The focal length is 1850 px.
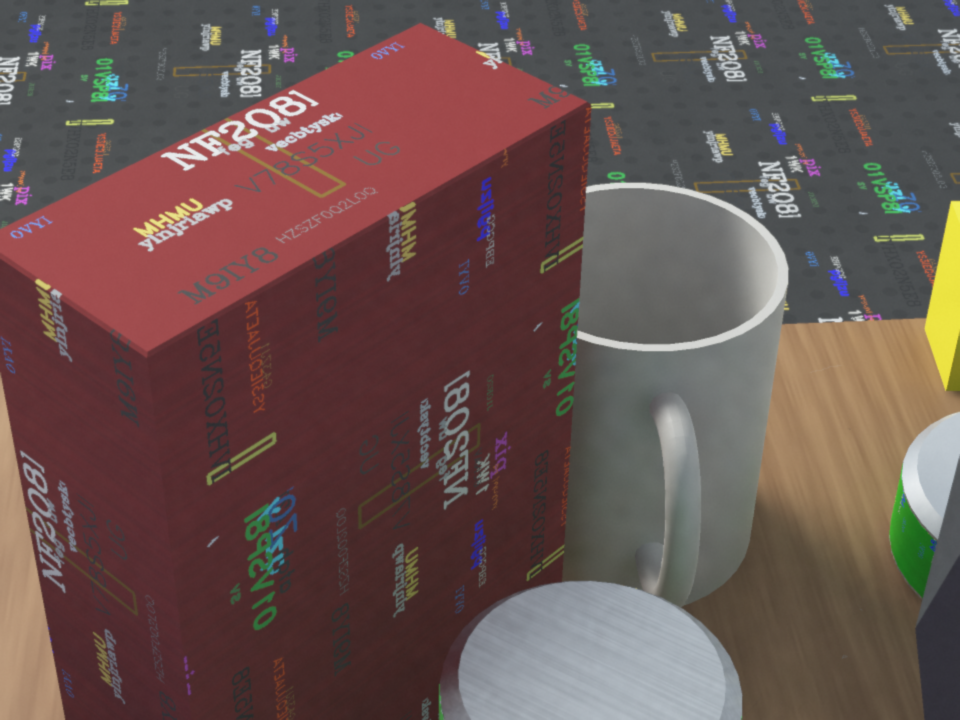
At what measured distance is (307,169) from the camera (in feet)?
1.405

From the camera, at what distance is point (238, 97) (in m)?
2.669

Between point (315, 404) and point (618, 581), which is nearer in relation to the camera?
point (315, 404)

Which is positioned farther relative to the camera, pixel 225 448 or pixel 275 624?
pixel 275 624

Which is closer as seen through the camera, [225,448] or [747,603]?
[225,448]

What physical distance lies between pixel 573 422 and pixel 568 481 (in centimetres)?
2.3

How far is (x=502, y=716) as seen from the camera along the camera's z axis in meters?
0.393

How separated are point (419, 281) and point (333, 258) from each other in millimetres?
34

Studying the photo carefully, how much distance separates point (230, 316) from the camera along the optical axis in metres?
0.388

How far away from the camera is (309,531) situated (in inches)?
17.52

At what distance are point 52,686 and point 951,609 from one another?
0.318m

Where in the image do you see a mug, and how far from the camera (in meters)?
(669,392), 0.528 meters

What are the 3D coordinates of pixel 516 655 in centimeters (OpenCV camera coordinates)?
(0.8, 6.5, 40.6)

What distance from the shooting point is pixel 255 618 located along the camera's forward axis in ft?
1.458

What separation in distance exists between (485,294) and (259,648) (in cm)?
10.3

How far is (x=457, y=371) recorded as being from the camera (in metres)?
0.463

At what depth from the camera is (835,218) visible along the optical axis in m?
2.451

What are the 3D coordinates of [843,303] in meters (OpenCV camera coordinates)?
(0.452, -0.070, 2.304)
